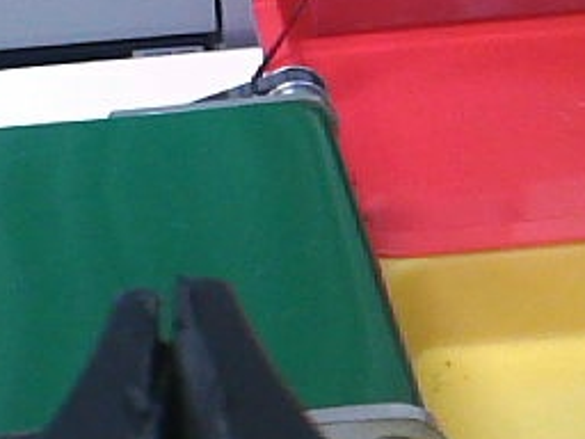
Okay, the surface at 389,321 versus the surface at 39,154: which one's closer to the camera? surface at 389,321
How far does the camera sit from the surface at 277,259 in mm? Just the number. 322
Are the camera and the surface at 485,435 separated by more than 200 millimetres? Yes.
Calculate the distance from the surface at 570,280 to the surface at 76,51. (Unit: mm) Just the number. 315
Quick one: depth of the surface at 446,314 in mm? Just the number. 389
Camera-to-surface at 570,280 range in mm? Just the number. 389
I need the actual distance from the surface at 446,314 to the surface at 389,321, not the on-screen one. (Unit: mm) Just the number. 92
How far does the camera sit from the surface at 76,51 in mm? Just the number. 600
